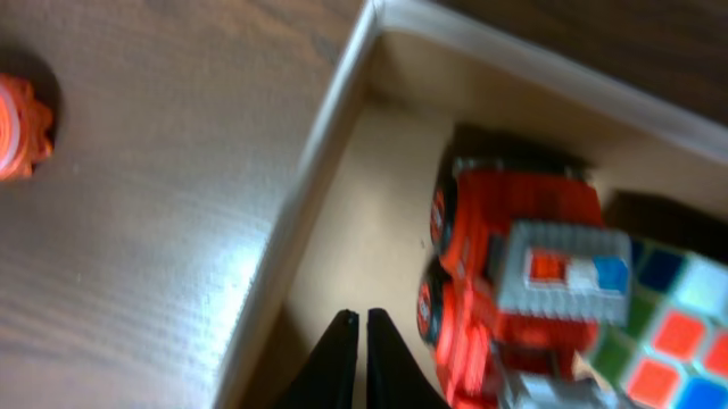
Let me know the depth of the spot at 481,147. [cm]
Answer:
17.5
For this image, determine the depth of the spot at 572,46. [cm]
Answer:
16.9
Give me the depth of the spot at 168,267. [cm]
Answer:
18.5
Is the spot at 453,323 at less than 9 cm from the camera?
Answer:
no
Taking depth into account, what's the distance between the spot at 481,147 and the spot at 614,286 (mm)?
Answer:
86
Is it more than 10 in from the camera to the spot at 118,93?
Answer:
no
